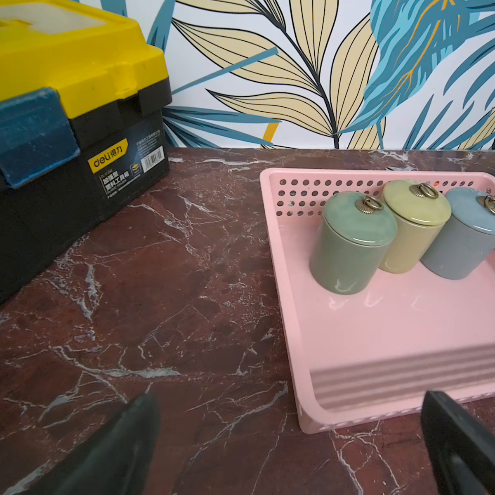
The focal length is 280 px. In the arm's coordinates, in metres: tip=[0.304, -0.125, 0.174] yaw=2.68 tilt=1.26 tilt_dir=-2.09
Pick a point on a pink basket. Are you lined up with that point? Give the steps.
Pink basket: pixel (321, 417)
Where the gripper would land if it went straight down: (252, 478)
Error right in the image ≈ 0.033 m
Error up in the image ≈ 0.019 m
Image right, in the arm's axes = (cos(yaw), sin(yaw)) = (cos(2.68), sin(2.68)) = (-0.895, 0.445)
Image up, in the arm's axes = (-sin(yaw), cos(yaw)) = (-0.445, -0.895)
Move = error right × image right + error up × image up = 0.033 × (-0.895, 0.445) + 0.019 × (-0.445, -0.895) = (-0.038, -0.002) m
Target = tip + move = (0.304, -0.125) + (-0.038, -0.002) = (0.266, -0.127) m
Length of the move = √((-0.038)² + (-0.002)²) = 0.038 m
Lined up (within 0.02 m)? 0.038 ≥ 0.02, so no
